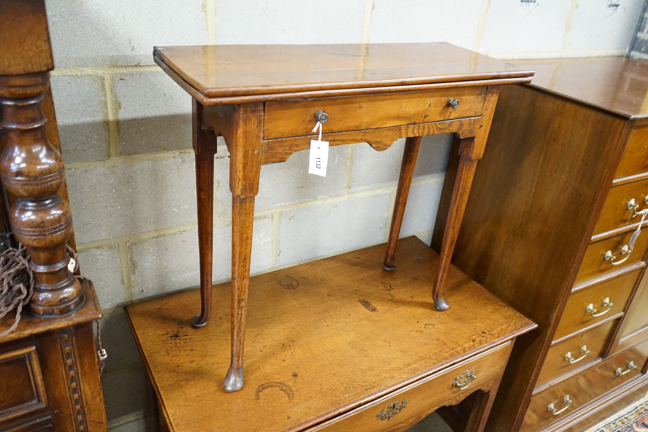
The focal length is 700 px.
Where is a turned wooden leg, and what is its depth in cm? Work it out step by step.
Location: (242, 224)
Edge pixels: (234, 389), (248, 104)
Size in pixels = √((248 − 234)² + (389 − 104)²) = 285 px
True size ≈ 57.5 cm
Distance from the camera = focal length × true size ÷ size in pixels = 700 × 57.5 ÷ 285 = 141.2 cm
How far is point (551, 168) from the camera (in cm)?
185.9
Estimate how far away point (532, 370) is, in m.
2.02
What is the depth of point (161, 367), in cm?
163.7
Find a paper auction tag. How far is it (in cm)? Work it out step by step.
Location: (318, 154)
Edge pixels: (317, 175), (319, 122)
Size in pixels = √((319 − 317)² + (175 − 122)²) = 53 px
True size ≈ 10.9 cm
Distance from the camera = focal length × true size ÷ size in pixels = 700 × 10.9 ÷ 53 = 144.0 cm
